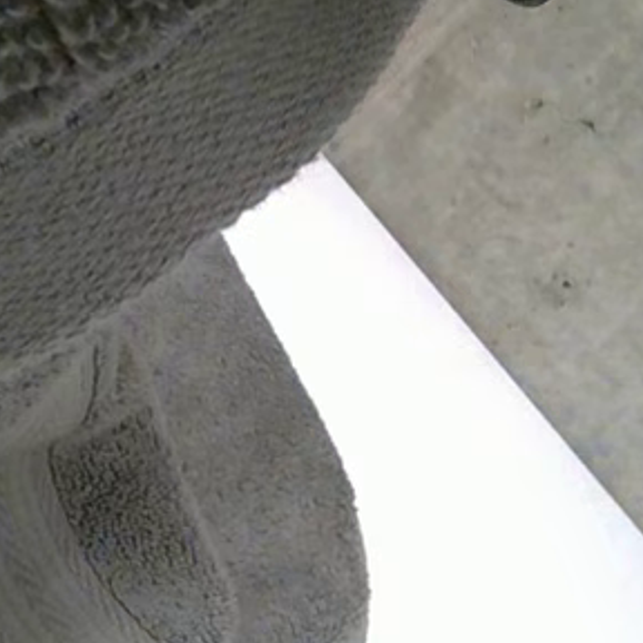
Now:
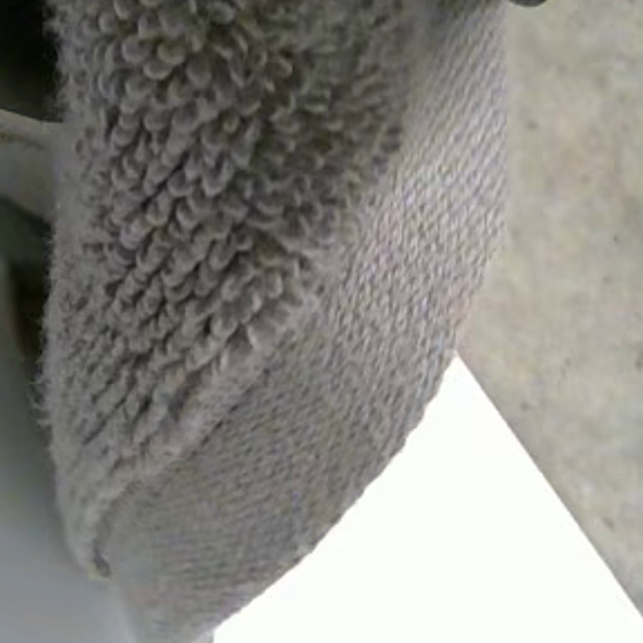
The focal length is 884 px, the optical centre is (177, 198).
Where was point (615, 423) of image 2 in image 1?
out of view
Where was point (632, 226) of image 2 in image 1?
out of view
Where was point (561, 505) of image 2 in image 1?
out of view
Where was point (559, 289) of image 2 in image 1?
out of view
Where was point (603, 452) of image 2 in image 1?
out of view
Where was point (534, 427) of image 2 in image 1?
out of view
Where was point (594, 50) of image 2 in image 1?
out of view
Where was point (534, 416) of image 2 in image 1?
out of view
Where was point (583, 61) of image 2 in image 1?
out of view
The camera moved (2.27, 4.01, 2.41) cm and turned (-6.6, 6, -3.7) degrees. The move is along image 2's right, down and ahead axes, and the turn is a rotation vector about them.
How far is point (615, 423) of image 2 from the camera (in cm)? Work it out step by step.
Match in image 1: out of view, so can't triangulate
Depth ≈ 60.7 cm
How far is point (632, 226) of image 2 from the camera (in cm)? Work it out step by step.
Match in image 1: out of view, so can't triangulate
Depth ≈ 59.5 cm
